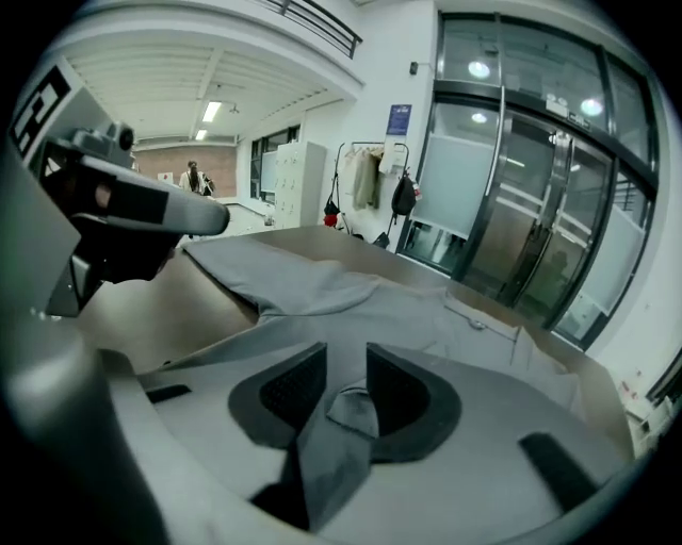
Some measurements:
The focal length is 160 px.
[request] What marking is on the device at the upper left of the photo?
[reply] A black and white blocky square marker
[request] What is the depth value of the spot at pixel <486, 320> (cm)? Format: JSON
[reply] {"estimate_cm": 24.1}
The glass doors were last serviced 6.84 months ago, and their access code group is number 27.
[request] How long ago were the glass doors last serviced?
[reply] The glass doors were last serviced 6.84 months ago.
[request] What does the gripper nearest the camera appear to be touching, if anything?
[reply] It appears to be touching the grey garment on the table.
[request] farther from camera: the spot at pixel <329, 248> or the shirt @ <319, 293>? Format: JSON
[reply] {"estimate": "spot at pixel <329, 248>"}
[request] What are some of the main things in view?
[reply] Table, grey garment, gripper, glass doors, clothes rack, lockers, person
